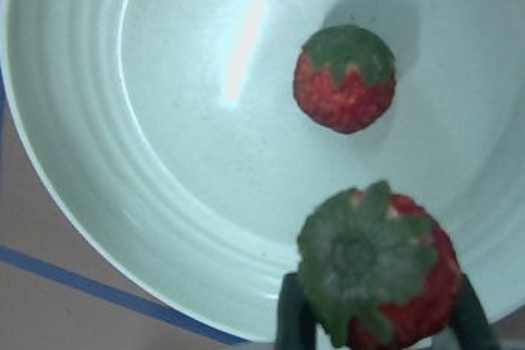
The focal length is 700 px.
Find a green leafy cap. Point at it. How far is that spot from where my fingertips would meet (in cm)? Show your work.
Where the fingertips would meet: pixel (377, 313), depth ≈ 15.9 cm
Green leafy cap: pixel (370, 256), depth ≈ 13.2 cm
Ahead = object depth - fingertip depth = 13.2 - 15.9 = -2.7 cm
Right of the fingertips ≈ -0.3 cm
Down from the fingertips ≈ -1.7 cm
Total distance = √(ahead² + right² + down²) = √((-2.7)² + (-0.3)² + (-1.7)²) = 3.2 cm
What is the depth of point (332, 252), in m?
0.135
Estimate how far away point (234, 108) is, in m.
0.244
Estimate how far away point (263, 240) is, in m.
0.270
